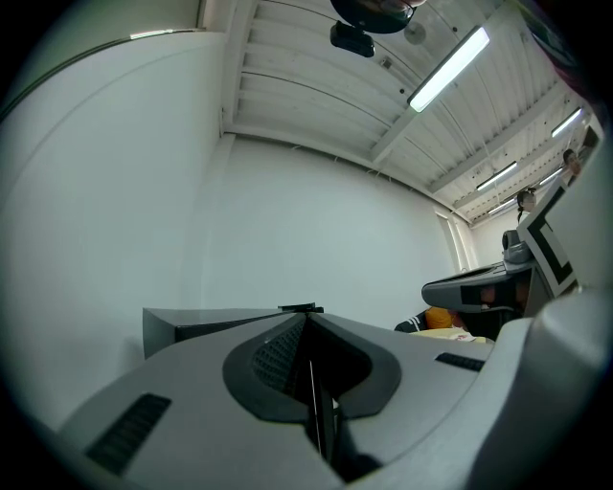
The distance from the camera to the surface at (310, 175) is 166 cm.
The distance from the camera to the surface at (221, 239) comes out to 107 cm.
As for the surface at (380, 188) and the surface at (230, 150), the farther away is the surface at (380, 188).
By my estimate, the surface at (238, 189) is 127 cm from the camera.
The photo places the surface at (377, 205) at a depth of 191 cm.
